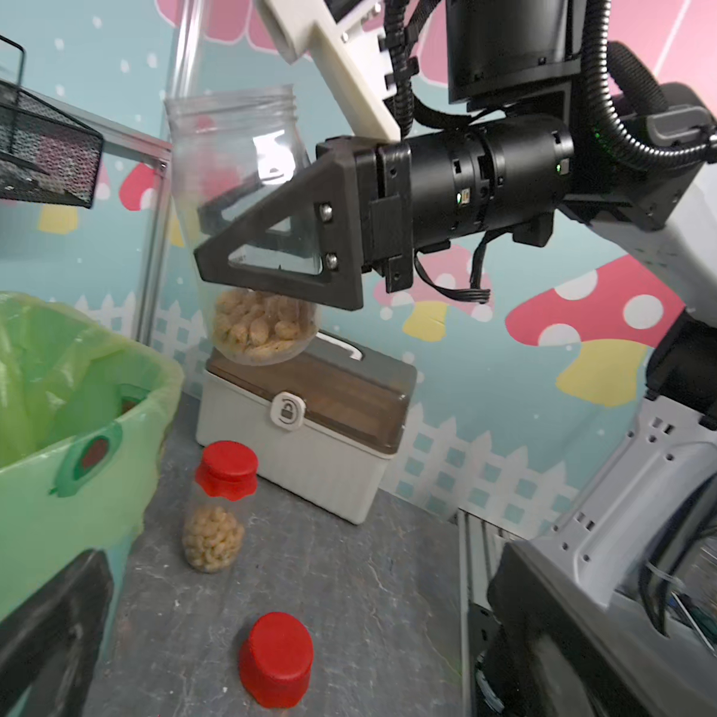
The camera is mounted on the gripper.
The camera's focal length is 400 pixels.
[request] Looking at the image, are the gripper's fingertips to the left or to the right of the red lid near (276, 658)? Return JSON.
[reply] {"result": "right"}
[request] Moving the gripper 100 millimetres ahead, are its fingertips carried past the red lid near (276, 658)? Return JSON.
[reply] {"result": false}
